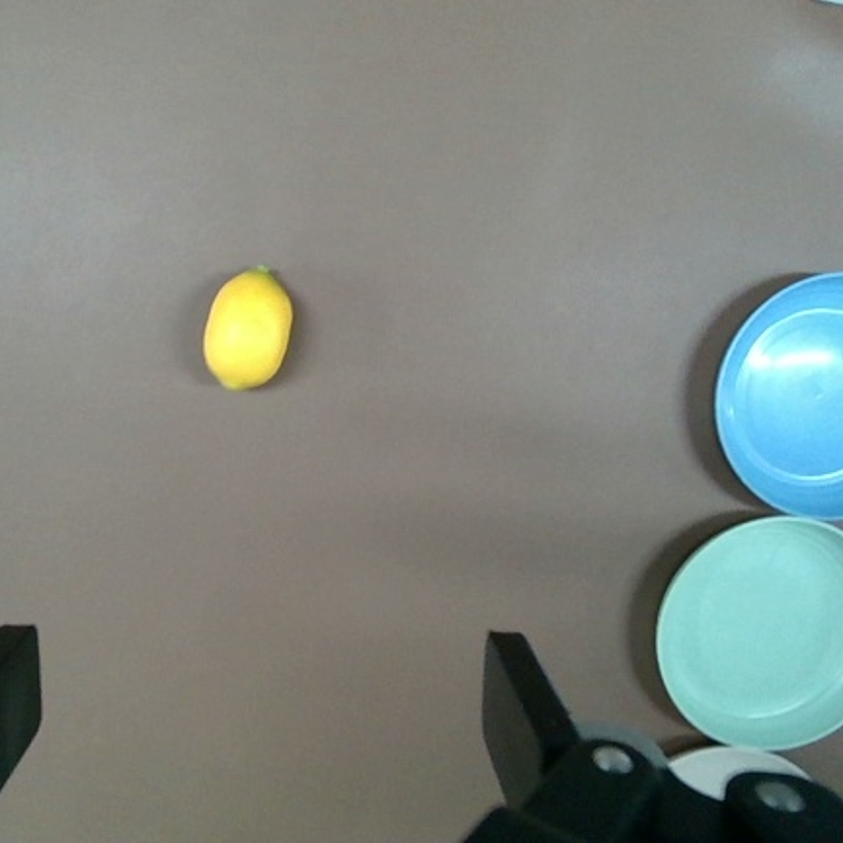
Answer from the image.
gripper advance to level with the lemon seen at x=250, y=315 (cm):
37.5
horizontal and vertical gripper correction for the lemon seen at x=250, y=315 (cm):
left by 3.2, up by 7.7
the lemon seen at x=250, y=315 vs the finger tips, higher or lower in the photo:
higher
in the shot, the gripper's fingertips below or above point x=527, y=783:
above
